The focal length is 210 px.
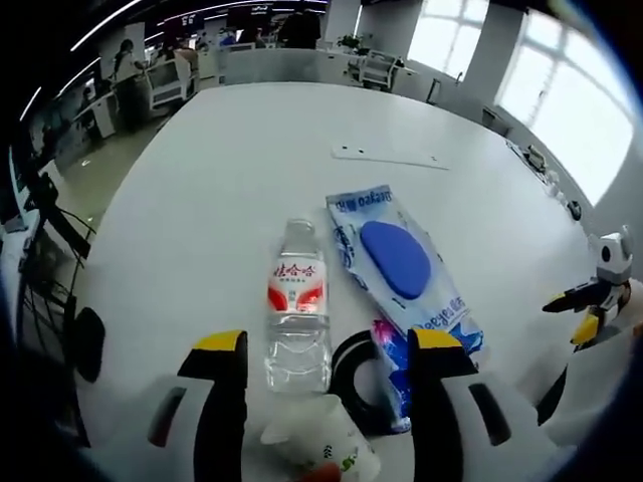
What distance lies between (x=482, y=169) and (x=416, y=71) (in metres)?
3.053

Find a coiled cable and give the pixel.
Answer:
[349, 378]

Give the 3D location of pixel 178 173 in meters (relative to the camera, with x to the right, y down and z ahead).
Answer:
(-0.266, -0.118, 0.297)

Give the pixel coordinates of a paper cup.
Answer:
[322,451]

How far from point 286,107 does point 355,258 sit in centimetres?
48.2

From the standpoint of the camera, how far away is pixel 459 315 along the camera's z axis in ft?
0.637

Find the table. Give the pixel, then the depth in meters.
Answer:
(201,171), 0.304 meters

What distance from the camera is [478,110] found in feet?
3.465

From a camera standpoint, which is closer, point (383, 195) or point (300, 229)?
point (300, 229)

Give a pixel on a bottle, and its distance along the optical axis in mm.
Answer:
(297, 305), 155 mm

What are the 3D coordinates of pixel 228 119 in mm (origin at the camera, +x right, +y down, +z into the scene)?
(-246, -296, 425)

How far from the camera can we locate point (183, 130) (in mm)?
389

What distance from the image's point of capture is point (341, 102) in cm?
56.9

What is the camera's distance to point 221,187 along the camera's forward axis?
0.288 metres

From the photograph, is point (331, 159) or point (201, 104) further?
point (201, 104)

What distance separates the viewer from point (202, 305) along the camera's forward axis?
0.187 m

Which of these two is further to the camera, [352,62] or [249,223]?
[352,62]

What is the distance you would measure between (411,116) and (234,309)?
756mm

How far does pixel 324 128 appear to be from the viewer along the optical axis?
0.436 metres

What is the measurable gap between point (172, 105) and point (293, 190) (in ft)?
8.317

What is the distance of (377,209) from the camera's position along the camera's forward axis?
284 mm
